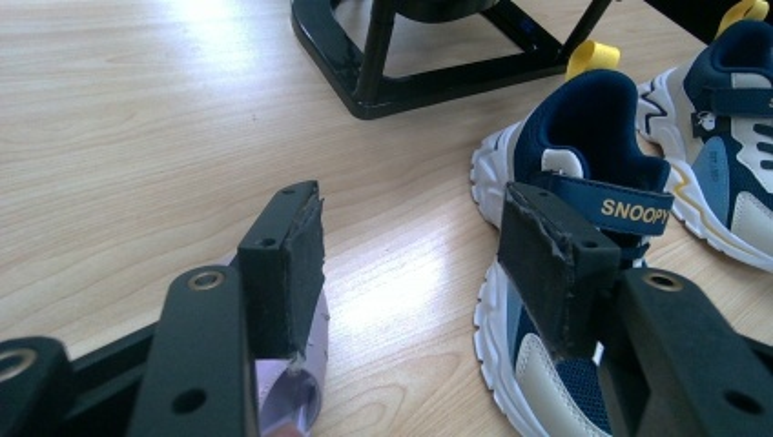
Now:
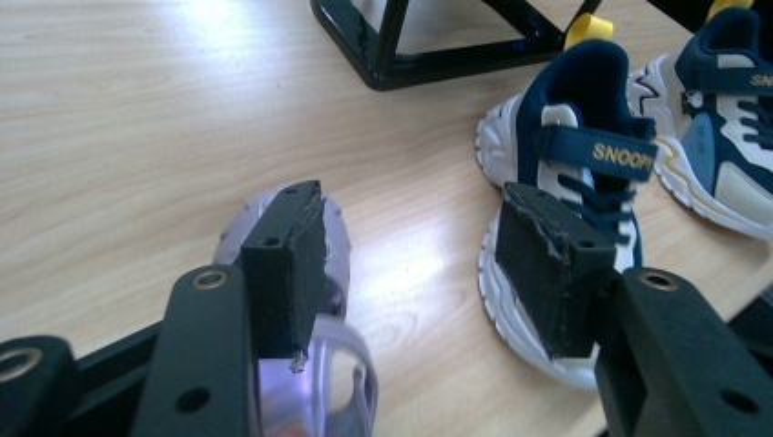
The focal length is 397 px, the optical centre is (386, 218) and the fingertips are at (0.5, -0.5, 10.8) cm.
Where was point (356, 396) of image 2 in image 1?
out of view
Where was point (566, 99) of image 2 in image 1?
[569, 143]
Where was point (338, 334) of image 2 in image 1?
out of view
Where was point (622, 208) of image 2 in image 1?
[634, 263]
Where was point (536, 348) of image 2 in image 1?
[537, 427]
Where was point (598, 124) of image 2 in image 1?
[606, 176]
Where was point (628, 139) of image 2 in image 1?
[641, 192]
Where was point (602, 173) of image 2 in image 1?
[611, 230]
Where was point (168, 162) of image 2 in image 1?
[129, 216]
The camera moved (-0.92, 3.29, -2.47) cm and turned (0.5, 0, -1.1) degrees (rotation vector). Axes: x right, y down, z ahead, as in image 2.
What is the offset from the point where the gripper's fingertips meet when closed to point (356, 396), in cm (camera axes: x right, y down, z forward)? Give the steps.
Match in image 1: out of view, so can't triangulate
Estimated depth ≈ 14.4 cm
Right of the camera = (x − centre x) × depth ÷ focal length = (356 − 386) × 14.4 ÷ 397 = -1.1 cm
Down from the camera = (y − centre y) × depth ÷ focal length = (396 − 218) × 14.4 ÷ 397 = 6.5 cm
From the fingertips = (right, down, depth) − fingertips = (-1.1, 6.5, 14.4) − (0.5, -0.5, 10.8) = (-1.6, 7.0, 3.6) cm
Between the fingers? no
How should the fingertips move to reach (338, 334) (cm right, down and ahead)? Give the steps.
Match in image 1: out of view, so can't triangulate
Estimated depth ≈ 14.3 cm
Right of the camera = (x − centre x) × depth ÷ focal length = (338 − 386) × 14.3 ÷ 397 = -1.7 cm
Down from the camera = (y − centre y) × depth ÷ focal length = (334 − 218) × 14.3 ÷ 397 = 4.2 cm
From the fingertips = (right, down, depth) − fingertips = (-1.7, 4.2, 14.3) − (0.5, -0.5, 10.8) = (-2.2, 4.7, 3.5) cm
Between the fingers? no
